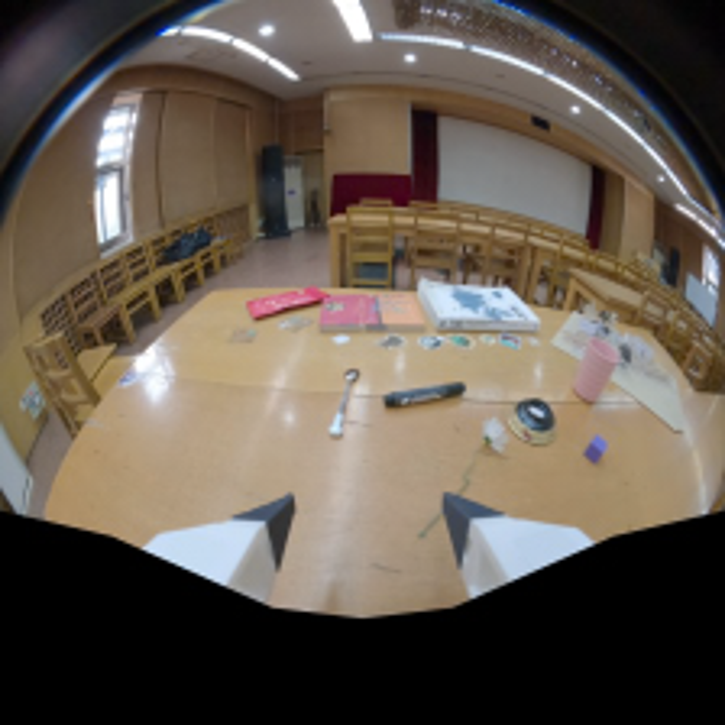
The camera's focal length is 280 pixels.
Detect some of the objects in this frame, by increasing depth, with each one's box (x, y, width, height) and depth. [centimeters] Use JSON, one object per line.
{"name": "white artificial flower", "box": [482, 418, 26, 35], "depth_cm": 34.1}
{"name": "pink cup", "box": [573, 337, 45, 64], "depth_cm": 36.9}
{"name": "black marker", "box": [385, 382, 81, 26], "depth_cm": 41.7}
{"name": "pink book", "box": [320, 295, 62, 38], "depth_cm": 64.8}
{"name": "pink book", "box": [246, 288, 84, 32], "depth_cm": 70.8}
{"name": "wooden chair", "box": [541, 236, 51, 71], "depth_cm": 191.5}
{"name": "wooden chair", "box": [346, 207, 49, 81], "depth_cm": 203.3}
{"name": "wooden chair", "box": [408, 210, 52, 78], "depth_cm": 234.4}
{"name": "wooden chair", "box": [463, 223, 65, 72], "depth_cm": 239.8}
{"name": "wooden chair", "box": [142, 233, 42, 71], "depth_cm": 269.4}

